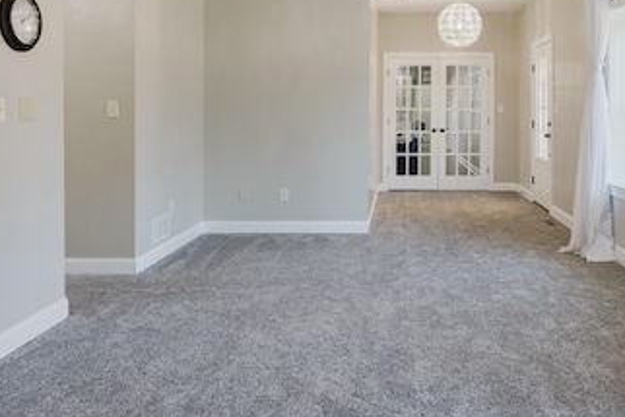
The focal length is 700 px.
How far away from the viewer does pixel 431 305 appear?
417 centimetres

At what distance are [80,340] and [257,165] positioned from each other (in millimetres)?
3485

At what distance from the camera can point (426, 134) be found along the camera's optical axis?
1074 centimetres

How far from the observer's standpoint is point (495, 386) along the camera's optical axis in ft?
9.40

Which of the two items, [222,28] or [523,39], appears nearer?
[222,28]

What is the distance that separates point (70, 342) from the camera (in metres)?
3.68

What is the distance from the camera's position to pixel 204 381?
3.07 meters

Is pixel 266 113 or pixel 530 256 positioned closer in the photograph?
pixel 530 256

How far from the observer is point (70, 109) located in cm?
527

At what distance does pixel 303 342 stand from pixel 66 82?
2897mm

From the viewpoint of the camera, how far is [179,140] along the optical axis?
6.27 m

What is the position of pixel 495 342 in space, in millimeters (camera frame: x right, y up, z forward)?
(922, -671, 3449)

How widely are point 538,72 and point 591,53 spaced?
3.32 meters

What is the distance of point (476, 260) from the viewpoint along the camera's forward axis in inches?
214

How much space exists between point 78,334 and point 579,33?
5092mm

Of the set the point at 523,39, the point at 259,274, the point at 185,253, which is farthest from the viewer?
the point at 523,39

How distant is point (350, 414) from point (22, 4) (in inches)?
98.1

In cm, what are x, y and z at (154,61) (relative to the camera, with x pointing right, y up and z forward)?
(-121, 114, 557)

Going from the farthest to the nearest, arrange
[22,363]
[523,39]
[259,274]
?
[523,39], [259,274], [22,363]

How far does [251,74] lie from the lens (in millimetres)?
6889

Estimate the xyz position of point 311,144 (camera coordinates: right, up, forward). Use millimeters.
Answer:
(6, 627, 6890)

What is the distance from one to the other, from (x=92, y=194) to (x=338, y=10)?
294cm

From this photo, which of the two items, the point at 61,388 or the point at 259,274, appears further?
the point at 259,274
